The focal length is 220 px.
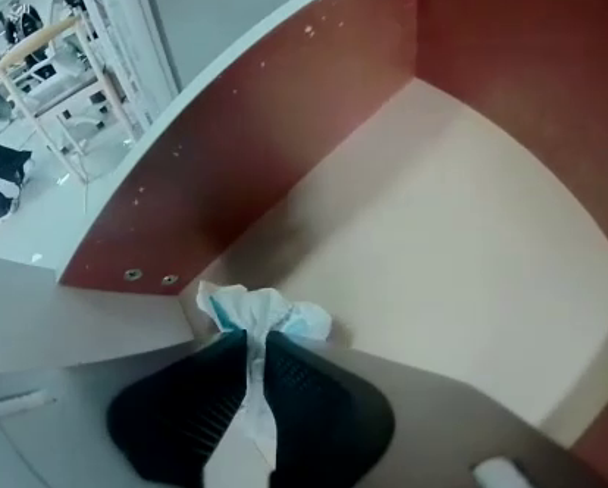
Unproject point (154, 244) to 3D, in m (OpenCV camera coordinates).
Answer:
(-0.085, 0.002, 0.109)

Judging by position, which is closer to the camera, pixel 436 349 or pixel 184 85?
pixel 436 349

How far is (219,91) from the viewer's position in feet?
0.24

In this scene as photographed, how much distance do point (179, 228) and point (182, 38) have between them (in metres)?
0.45

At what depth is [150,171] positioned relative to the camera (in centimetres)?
7.7

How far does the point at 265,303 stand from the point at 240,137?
0.09 meters

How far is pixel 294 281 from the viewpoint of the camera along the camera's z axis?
0.471 ft

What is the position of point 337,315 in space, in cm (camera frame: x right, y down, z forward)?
(2.0, 4.3, 13.3)

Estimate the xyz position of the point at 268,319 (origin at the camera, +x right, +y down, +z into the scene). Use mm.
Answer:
(-19, 42, 120)

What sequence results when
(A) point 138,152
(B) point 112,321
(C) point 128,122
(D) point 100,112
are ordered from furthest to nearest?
1. (D) point 100,112
2. (C) point 128,122
3. (B) point 112,321
4. (A) point 138,152

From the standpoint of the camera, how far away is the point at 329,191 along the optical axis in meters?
0.15

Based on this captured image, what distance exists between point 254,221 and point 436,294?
12.5 centimetres

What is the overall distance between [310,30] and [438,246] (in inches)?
5.10

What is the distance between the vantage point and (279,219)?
152 mm

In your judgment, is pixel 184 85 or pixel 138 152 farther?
pixel 184 85

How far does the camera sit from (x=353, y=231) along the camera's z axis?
0.458ft

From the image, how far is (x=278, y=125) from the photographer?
105mm

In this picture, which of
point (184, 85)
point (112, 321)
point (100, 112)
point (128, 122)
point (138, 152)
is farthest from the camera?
point (100, 112)

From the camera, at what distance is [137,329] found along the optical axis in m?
0.12

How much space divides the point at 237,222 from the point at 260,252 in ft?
0.09

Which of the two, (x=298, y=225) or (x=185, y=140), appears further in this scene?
(x=298, y=225)

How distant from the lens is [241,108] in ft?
0.28

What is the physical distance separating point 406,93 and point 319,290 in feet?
0.51
